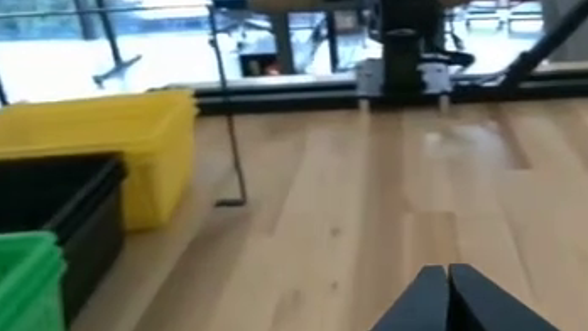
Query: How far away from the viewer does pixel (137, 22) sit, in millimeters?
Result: approximately 4653 mm
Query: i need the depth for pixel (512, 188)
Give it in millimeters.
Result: approximately 492 mm
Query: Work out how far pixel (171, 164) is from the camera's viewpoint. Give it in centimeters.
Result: approximately 41.8 cm
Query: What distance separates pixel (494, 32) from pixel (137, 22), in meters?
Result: approximately 2.885 m
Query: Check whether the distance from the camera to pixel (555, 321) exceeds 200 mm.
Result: yep
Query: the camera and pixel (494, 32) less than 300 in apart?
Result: yep
